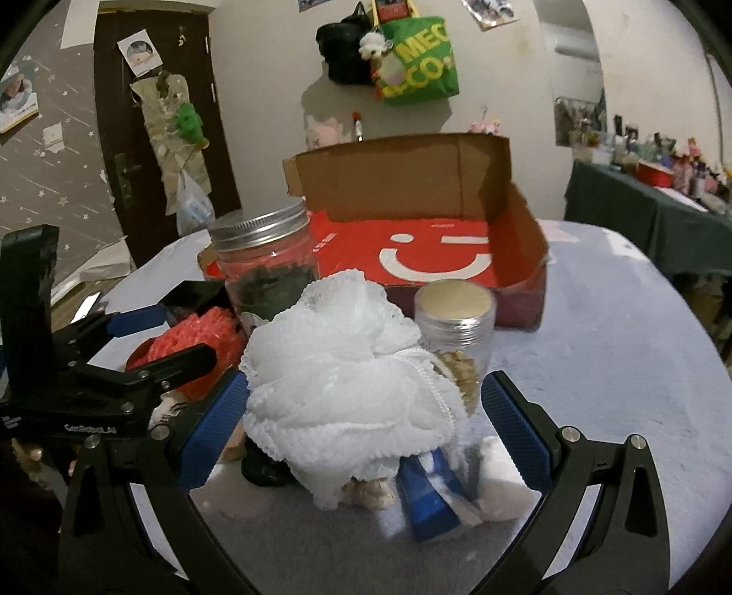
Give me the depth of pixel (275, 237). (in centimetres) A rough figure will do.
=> 13 centimetres.
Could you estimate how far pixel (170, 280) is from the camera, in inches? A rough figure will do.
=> 16 inches.
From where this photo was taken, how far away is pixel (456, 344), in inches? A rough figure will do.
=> 5 inches.
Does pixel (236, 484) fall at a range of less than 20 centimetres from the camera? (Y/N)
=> Y.
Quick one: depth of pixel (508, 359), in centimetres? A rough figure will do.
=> 18 centimetres.
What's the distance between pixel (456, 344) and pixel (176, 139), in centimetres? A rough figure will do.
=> 151 centimetres.
